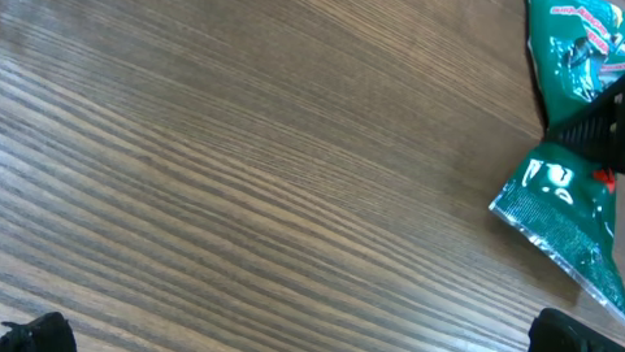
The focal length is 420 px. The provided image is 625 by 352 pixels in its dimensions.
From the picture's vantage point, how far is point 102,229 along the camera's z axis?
0.657 feet

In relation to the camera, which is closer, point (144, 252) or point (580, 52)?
point (144, 252)

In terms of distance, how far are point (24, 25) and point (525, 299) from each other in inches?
13.49

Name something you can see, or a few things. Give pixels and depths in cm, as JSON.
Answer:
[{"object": "packet", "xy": [571, 205], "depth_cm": 29.1}]

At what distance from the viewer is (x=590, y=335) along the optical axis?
0.074 meters

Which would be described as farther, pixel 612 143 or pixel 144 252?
pixel 612 143

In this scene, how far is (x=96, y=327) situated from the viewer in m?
0.188

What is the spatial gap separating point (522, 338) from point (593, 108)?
16.4cm

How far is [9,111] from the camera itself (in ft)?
0.650

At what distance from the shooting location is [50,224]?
7.58 inches

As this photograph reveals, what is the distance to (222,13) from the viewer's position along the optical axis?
25.6cm

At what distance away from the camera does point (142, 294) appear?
0.200m

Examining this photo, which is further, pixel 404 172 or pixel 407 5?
pixel 407 5

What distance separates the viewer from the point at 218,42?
24.9cm

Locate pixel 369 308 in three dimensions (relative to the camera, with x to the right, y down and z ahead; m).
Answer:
(0.033, 0.077, 0.243)

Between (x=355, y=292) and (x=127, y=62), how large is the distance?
0.585 ft

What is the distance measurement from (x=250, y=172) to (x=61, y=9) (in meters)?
0.129

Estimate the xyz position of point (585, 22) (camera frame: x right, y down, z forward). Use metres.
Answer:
(0.240, -0.135, 0.371)
